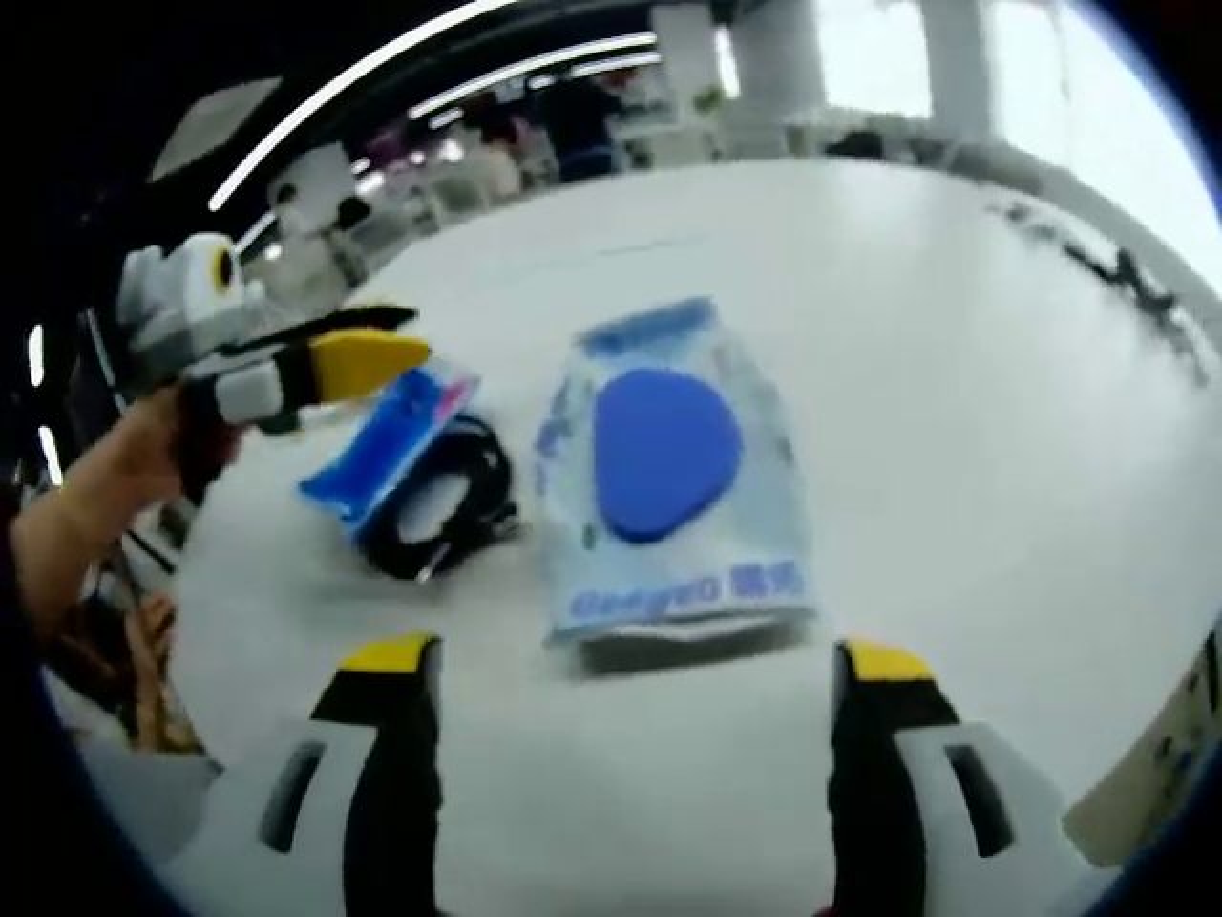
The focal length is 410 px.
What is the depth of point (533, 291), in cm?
40.0
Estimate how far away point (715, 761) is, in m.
0.117
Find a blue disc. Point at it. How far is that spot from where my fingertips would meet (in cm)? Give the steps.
Where the fingertips would meet: pixel (661, 631), depth ≈ 12.8 cm
Blue disc: pixel (669, 438), depth ≈ 20.1 cm
Forward = object depth - fingertip depth = 20.1 - 12.8 = 7.3 cm
Right of the fingertips ≈ 0.9 cm
Down from the fingertips ≈ -6.9 cm
Total distance = √(forward² + right² + down²) = √(7.3² + 0.9² + (-6.9)²) = 10.1 cm
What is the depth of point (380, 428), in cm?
23.8
